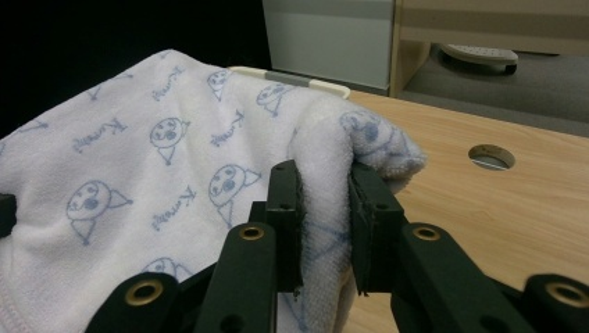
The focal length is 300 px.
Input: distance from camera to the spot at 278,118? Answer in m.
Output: ~0.128 m.
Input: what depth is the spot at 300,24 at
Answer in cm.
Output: ~150.6 cm.
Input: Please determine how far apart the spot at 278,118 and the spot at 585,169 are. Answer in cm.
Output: ~38.9 cm.
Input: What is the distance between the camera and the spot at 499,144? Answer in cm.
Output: ~38.1 cm.
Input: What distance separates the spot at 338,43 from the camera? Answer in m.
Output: ~1.478 m.
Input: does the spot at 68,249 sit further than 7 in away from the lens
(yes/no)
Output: No.
